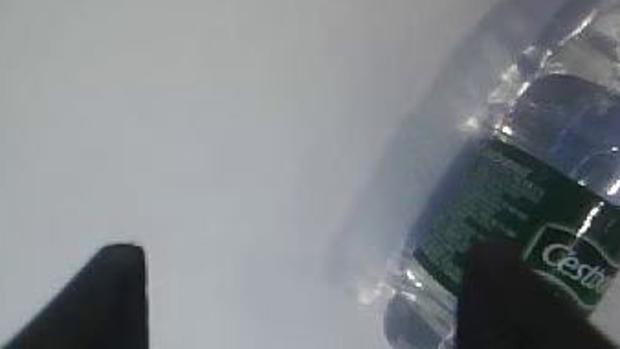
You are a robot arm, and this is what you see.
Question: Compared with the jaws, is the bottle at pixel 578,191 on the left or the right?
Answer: Right.

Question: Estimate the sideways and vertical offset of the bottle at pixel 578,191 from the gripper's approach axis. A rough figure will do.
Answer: 0.09 m right; 0.07 m down.

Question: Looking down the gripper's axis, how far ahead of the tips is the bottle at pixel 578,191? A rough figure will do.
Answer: Roughly 0.16 m.

